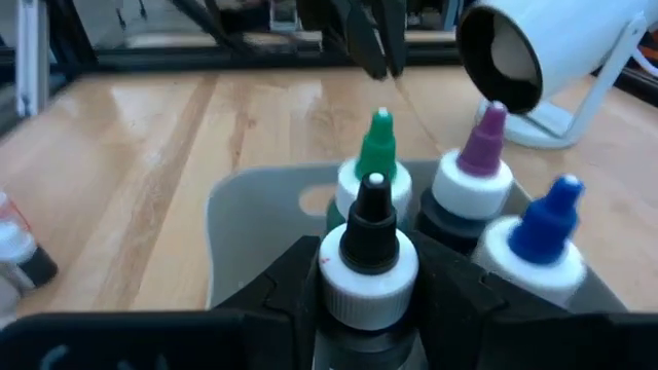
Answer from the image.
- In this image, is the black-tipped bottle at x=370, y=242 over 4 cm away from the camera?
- Yes.
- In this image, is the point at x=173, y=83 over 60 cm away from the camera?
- No.
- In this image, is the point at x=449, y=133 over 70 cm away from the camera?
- No.
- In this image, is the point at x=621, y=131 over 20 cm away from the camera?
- Yes.
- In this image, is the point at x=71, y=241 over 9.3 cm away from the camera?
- Yes.
